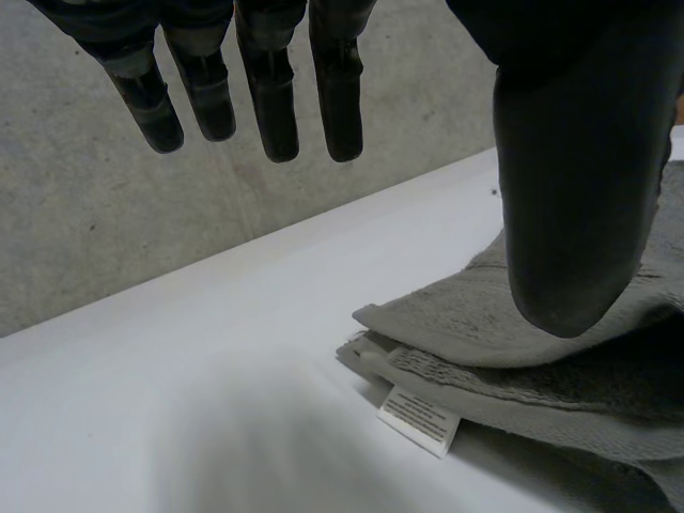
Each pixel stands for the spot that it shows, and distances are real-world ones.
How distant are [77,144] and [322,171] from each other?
370 mm

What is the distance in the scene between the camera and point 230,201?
26.58 inches

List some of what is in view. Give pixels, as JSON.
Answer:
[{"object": "small white label", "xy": [419, 418]}, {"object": "towel", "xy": [481, 322]}]

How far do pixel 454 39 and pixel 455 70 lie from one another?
0.058 m

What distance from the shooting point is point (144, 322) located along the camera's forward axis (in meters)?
0.451

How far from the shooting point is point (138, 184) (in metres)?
0.607

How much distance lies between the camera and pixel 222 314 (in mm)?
408

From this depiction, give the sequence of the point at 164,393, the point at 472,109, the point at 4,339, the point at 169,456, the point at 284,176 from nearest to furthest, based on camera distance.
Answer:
the point at 169,456, the point at 164,393, the point at 4,339, the point at 284,176, the point at 472,109

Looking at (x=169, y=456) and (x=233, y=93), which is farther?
(x=233, y=93)

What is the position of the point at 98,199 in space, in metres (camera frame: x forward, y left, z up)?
(0.585, 0.343, 0.085)

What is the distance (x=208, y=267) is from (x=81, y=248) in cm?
17.7

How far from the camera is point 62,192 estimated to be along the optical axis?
0.563 metres

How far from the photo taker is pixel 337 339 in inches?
11.89

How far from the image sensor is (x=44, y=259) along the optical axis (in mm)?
566

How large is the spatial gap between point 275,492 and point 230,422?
0.216ft

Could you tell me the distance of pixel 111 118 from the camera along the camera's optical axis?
576 millimetres

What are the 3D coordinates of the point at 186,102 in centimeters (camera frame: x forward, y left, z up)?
(61.7, 23.1, 23.4)

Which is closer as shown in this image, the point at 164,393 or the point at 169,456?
the point at 169,456
